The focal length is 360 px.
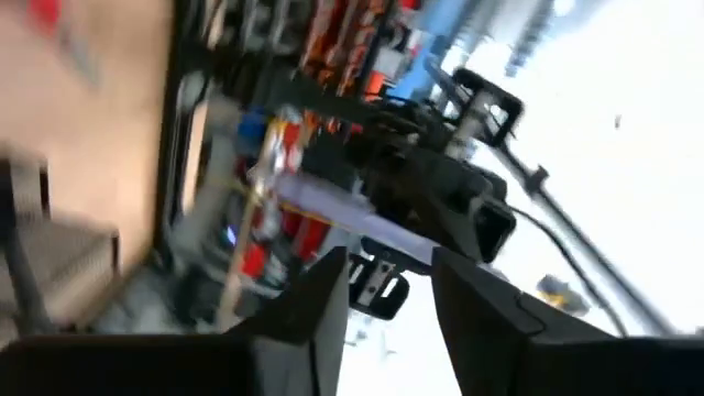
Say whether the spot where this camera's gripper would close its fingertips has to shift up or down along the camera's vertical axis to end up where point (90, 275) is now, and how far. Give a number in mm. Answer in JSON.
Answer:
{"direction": "down", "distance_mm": 52}

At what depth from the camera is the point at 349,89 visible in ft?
6.960

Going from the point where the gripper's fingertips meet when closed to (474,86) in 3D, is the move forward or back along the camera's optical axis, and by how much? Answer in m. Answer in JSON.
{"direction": "forward", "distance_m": 0.113}

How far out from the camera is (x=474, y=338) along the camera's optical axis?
7.4cm

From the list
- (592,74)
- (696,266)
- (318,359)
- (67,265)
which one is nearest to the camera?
(318,359)

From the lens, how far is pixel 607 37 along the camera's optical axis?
9.738ft

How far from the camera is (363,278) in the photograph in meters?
0.272

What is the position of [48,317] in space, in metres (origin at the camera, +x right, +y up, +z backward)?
(-0.240, -0.093, -0.275)

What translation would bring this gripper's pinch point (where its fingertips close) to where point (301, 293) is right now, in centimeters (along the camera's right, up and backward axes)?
(-2.1, -0.1, 3.7)

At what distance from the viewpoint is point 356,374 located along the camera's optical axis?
4.312 m

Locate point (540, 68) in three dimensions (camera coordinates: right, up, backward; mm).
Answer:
(1916, 1341, -3600)

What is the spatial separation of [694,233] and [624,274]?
670 millimetres

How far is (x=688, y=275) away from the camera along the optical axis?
1859 millimetres

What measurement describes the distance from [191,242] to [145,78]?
12.796 feet

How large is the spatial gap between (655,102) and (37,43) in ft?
10.489

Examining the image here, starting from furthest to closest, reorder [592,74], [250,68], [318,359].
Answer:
[592,74], [250,68], [318,359]

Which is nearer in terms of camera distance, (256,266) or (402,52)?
(402,52)

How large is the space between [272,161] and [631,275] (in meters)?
2.120

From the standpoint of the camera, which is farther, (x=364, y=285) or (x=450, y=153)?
(x=364, y=285)

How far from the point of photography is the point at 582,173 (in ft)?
8.840

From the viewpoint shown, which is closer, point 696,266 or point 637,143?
point 696,266

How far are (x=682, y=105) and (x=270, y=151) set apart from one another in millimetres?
2684

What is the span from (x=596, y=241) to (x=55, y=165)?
2138 millimetres

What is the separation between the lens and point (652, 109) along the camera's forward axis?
2.407m

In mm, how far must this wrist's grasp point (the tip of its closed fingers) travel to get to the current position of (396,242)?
87

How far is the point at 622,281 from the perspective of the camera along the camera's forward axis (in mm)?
1645

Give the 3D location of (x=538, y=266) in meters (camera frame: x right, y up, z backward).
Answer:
(1.517, -0.554, -2.891)
